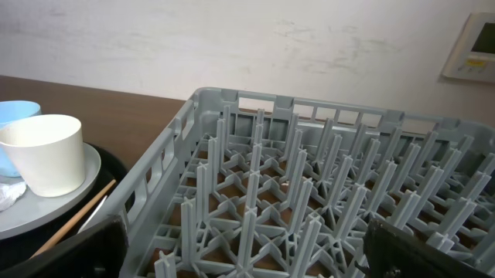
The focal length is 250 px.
Q: Suppose the white tissue moved straight down the image without any sideways drift. Would it end up in the left half of the frame?
a: yes
b: no
A: a
Q: Suppose you trimmed away the left half of the picture. Would most of the white tissue remain?
a: no
b: yes
A: a
